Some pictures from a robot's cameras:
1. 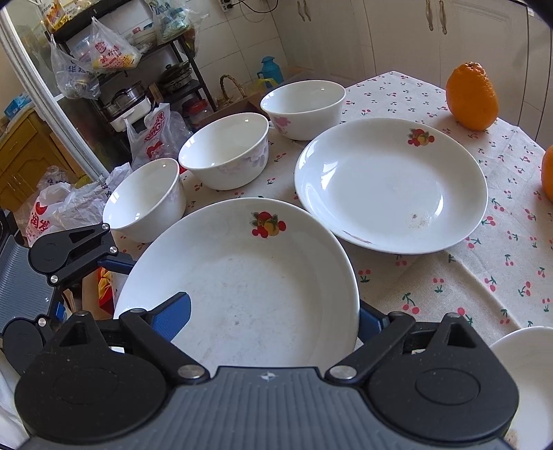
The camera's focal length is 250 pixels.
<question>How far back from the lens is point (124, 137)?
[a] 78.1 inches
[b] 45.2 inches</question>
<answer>[b] 45.2 inches</answer>
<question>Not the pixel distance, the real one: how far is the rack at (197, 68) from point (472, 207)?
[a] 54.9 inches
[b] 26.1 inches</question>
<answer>[a] 54.9 inches</answer>
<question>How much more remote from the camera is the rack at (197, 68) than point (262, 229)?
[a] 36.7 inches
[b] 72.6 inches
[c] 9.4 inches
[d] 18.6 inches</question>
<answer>[a] 36.7 inches</answer>
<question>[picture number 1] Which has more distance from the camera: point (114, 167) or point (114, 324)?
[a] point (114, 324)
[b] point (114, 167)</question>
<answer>[b] point (114, 167)</answer>
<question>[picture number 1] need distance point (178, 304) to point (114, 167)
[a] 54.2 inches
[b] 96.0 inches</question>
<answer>[a] 54.2 inches</answer>
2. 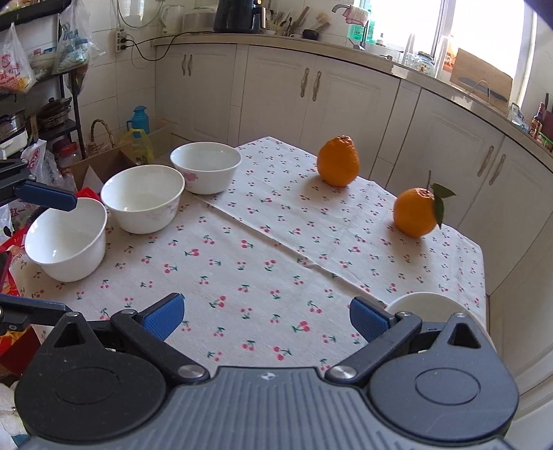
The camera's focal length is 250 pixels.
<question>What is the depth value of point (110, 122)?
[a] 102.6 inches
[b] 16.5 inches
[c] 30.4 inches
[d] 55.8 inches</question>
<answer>[d] 55.8 inches</answer>
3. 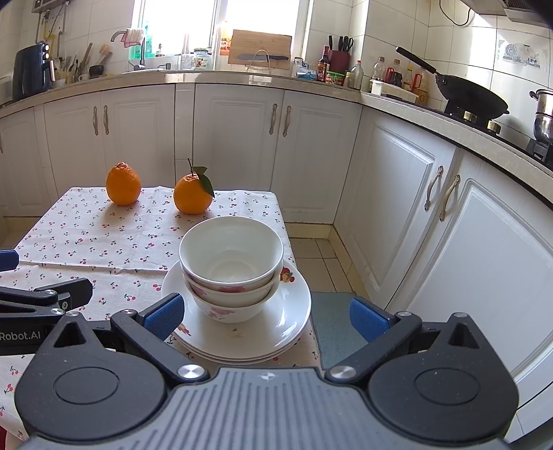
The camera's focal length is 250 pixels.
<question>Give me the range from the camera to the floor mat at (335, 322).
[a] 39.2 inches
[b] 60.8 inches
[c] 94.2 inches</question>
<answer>[a] 39.2 inches</answer>
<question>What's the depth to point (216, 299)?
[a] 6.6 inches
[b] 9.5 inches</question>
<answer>[b] 9.5 inches</answer>
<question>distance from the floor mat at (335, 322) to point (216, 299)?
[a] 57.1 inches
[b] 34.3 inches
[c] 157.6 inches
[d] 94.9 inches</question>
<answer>[b] 34.3 inches</answer>
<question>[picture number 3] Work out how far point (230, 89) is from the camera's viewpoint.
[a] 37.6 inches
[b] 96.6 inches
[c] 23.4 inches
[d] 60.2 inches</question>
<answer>[a] 37.6 inches</answer>
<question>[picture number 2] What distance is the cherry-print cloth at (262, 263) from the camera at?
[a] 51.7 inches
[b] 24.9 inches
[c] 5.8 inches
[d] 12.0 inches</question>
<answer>[d] 12.0 inches</answer>
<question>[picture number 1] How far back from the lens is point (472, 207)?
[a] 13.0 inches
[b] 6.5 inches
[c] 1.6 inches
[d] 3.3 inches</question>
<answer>[b] 6.5 inches</answer>
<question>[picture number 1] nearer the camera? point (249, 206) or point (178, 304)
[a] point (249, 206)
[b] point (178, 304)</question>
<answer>[b] point (178, 304)</answer>
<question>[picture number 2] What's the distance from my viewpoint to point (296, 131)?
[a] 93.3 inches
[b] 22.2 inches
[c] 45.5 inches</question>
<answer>[c] 45.5 inches</answer>
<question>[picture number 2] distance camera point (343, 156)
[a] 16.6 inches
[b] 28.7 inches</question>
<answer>[a] 16.6 inches</answer>
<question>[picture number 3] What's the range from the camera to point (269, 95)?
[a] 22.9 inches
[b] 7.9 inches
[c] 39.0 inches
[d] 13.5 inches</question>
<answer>[c] 39.0 inches</answer>
